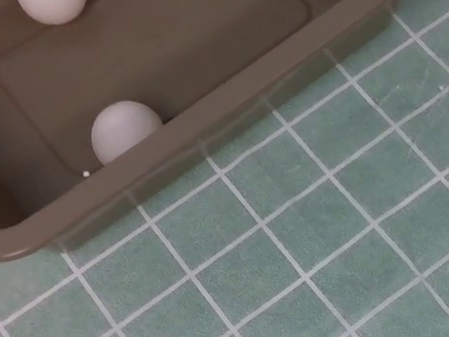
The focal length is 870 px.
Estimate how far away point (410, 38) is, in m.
0.52
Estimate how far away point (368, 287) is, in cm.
45.9
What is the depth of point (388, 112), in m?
0.50
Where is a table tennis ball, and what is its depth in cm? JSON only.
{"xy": [127, 120], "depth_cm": 46.3}
